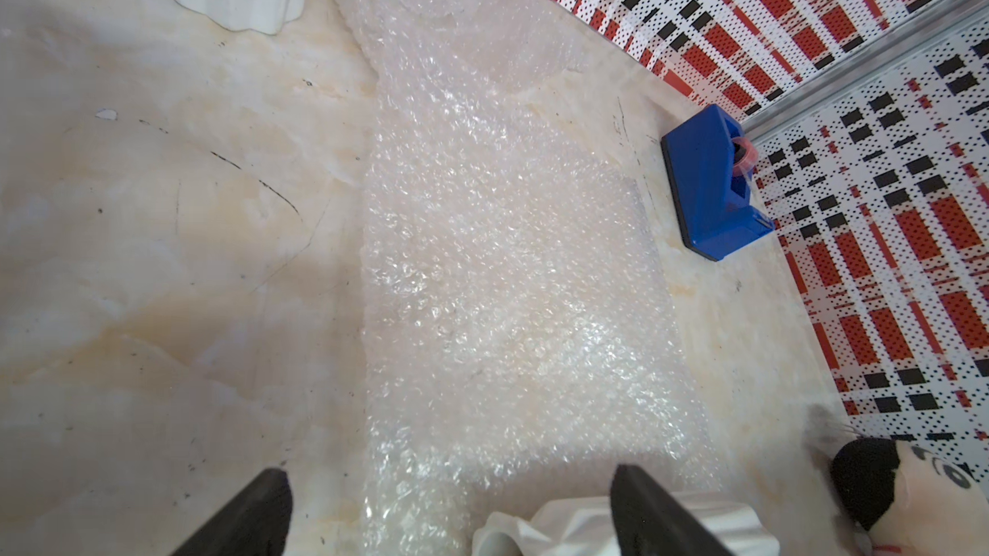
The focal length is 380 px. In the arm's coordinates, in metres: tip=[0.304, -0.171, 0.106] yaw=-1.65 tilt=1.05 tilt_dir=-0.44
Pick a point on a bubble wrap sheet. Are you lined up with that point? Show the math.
Bubble wrap sheet: pixel (529, 377)
Spot straight below the gripper: (337, 485)
Error right in the picture ~ 0.112 m
Error up in the picture ~ 0.055 m
Picture right, in the arm's axes = (cos(yaw), sin(yaw)) = (cos(-1.65), sin(-1.65)) = (-0.079, -0.997)
Picture up, in the arm's axes = (-sin(yaw), cos(yaw)) = (0.997, -0.079)
Move = error right * picture right + error up * picture up = 0.112 * (-0.079, -0.997) + 0.055 * (0.997, -0.079) = (0.046, -0.116) m
Goal = tip + move = (0.304, -0.171) + (0.046, -0.116) = (0.350, -0.287) m
Distance to move = sqrt(0.046**2 + (-0.116)**2) = 0.125 m
Lined up (within 0.02 m)? 0.125 >= 0.02, so no
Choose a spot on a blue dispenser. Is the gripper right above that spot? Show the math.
Blue dispenser: pixel (722, 223)
Spot straight below the gripper: (337, 485)
Error right in the picture ~ 0.357 m
Error up in the picture ~ 0.220 m
Picture right, in the arm's axes = (cos(yaw), sin(yaw)) = (cos(-1.65), sin(-1.65)) = (-0.079, -0.997)
Picture up, in the arm's axes = (-sin(yaw), cos(yaw)) = (0.997, -0.079)
Move = error right * picture right + error up * picture up = 0.357 * (-0.079, -0.997) + 0.220 * (0.997, -0.079) = (0.191, -0.373) m
Goal = tip + move = (0.304, -0.171) + (0.191, -0.373) = (0.495, -0.544) m
Distance to move = sqrt(0.191**2 + (-0.373)**2) = 0.419 m
Lined up (within 0.02 m)? 0.419 >= 0.02, so no
